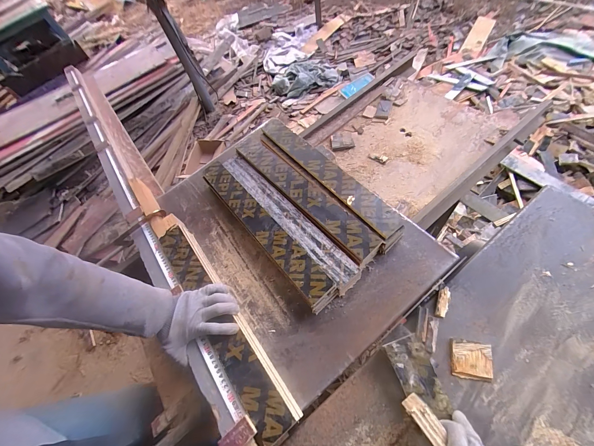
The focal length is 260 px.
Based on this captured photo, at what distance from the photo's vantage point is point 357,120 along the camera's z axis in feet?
2.97

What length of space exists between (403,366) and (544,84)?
2.04 metres

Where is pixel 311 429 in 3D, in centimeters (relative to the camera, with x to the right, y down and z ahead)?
(2.7, 37.7, 46.9)

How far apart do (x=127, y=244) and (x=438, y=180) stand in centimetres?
89.4

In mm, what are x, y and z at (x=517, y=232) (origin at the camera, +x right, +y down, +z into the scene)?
(476, 19, 552)

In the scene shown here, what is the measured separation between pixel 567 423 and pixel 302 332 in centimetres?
44.8

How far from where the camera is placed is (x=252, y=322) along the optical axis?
57.2 cm

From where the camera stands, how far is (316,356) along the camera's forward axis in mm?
518

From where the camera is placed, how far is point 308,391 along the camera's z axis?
0.49 metres

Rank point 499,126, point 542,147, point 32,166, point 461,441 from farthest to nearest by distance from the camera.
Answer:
point 32,166, point 542,147, point 499,126, point 461,441

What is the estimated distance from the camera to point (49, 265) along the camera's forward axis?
13.01 inches

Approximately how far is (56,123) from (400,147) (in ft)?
7.25

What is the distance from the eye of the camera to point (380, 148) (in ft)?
2.75

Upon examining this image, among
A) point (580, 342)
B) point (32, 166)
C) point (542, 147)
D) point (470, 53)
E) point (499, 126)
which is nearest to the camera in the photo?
point (580, 342)

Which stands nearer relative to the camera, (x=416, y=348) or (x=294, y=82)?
(x=416, y=348)

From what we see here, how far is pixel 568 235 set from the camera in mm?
530

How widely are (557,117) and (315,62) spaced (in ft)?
5.43

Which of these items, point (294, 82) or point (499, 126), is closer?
point (499, 126)

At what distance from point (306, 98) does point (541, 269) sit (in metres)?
1.82

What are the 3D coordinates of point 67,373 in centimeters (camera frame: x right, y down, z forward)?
(-118.7, 77.8, 132.2)

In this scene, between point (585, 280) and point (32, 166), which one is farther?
point (32, 166)

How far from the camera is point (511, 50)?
181.7cm

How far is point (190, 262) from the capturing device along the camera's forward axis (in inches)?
23.66
